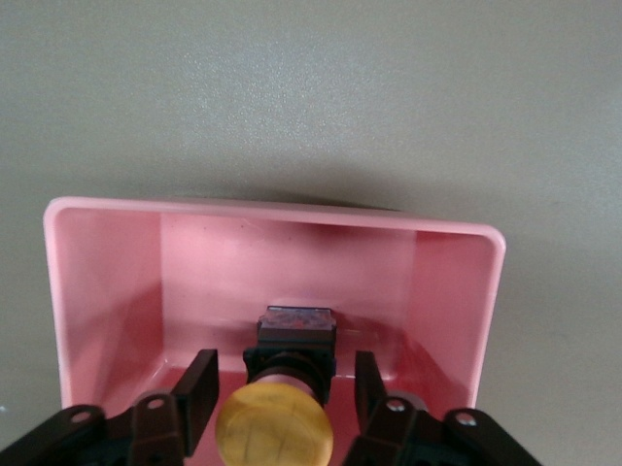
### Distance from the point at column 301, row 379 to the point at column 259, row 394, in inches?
0.8 inches or so.

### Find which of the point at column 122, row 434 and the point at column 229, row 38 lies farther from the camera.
It would be the point at column 229, row 38.

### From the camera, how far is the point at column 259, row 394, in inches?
4.7 inches.

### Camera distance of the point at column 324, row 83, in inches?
Its depth is about 6.8 inches.

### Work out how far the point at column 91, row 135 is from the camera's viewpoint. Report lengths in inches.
The depth is 7.0 inches.

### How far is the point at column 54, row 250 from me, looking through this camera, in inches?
Its depth is about 4.6 inches.

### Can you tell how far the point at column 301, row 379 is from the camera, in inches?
About 5.3 inches from the camera.

